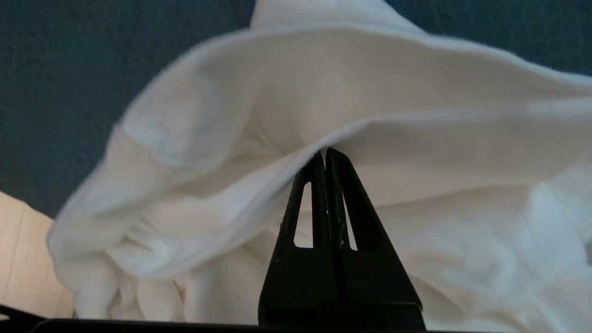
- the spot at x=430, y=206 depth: 6.5 in.
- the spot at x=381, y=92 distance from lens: 6.1 in.
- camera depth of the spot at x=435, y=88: 5.8 in.
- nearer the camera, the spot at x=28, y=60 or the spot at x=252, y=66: The spot at x=252, y=66.
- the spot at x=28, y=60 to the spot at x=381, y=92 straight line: 8.4 in.
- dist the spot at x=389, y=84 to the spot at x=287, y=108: 2.2 in.
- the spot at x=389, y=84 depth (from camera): 6.0 in.
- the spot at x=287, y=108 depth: 6.4 in.
